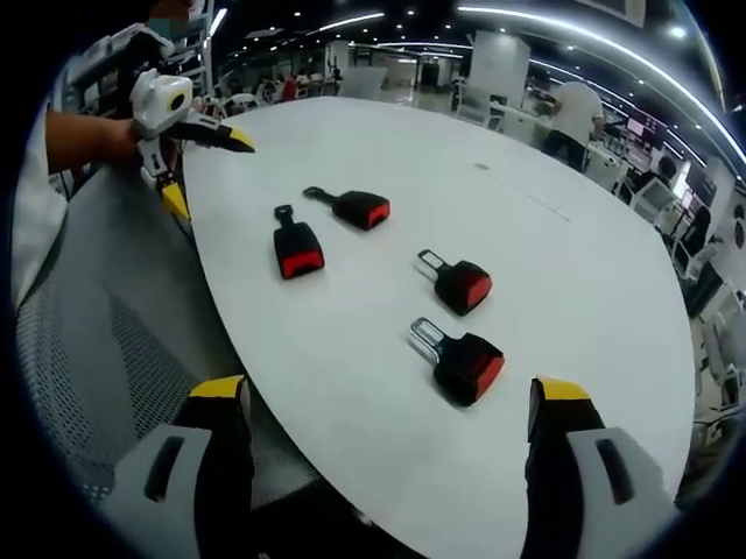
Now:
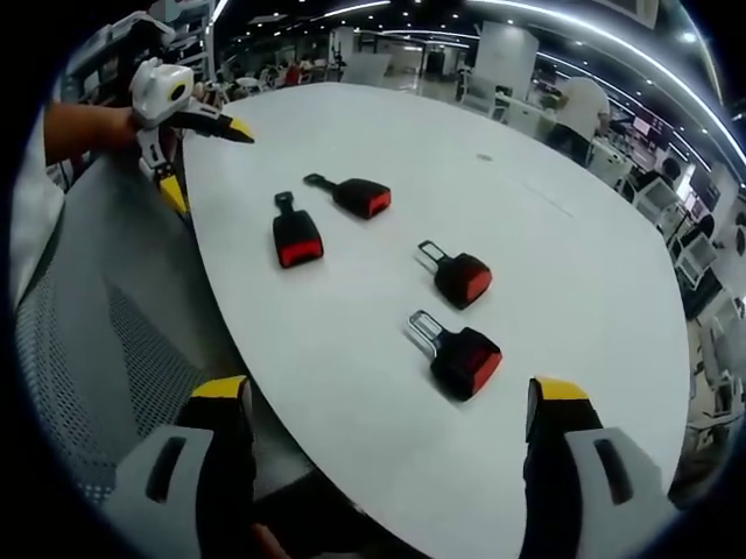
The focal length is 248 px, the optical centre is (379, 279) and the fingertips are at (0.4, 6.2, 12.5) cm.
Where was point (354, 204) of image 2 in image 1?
[354, 215]
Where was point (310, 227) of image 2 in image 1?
[311, 239]
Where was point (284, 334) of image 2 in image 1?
[287, 344]
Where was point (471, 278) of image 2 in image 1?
[471, 285]
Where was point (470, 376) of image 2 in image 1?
[473, 381]
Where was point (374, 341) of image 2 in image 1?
[377, 349]
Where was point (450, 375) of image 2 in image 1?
[454, 380]
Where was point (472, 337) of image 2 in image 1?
[474, 342]
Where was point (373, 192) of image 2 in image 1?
[372, 204]
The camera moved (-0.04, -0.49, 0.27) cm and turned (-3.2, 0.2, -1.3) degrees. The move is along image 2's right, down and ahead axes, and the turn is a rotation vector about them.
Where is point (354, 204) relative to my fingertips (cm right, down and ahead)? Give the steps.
Match in image 1: (354, 215)
Lens distortion: small
Corrected for the turn = (354, 215) rotated by (3.2, -0.2, 1.3) degrees = (354, 199)
Disparity in y = 199 - 204 = -5 px, too small to triangulate
Depth by eye: about 32.4 cm
Right of the camera: about -3.4 cm
Down from the camera: about -10.2 cm
Offset = (right, down, depth) - fingertips = (-3.4, -10.2, 32.4) - (0.4, 6.2, 12.5) = (-3.8, -16.4, 19.9) cm
Between the fingers? no
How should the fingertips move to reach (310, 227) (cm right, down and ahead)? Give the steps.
Match in image 1: (311, 239)
Lens distortion: small
Corrected for the turn = (311, 239) rotated by (3.2, -0.2, 1.3) degrees = (310, 223)
Disparity in y = 223 - 227 = -4 px, too small to triangulate
Depth by eye: about 27.2 cm
Right of the camera: about -7.9 cm
Down from the camera: about -5.9 cm
Offset = (right, down, depth) - fingertips = (-7.9, -5.9, 27.2) - (0.4, 6.2, 12.5) = (-8.3, -12.1, 14.7) cm
Between the fingers? no
